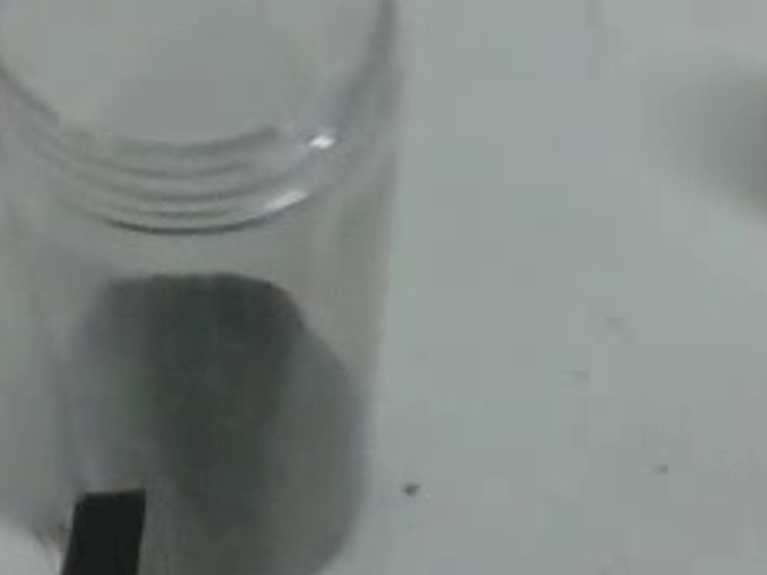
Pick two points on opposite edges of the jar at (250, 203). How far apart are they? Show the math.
Actual span ≈ 5.8 cm
Edge pixels: (7, 214), (386, 197)
Span in the image = √((386 − 7)² + (214 − 197)²) = 379 px
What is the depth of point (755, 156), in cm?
47.5
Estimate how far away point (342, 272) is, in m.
0.32
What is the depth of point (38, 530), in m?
0.43
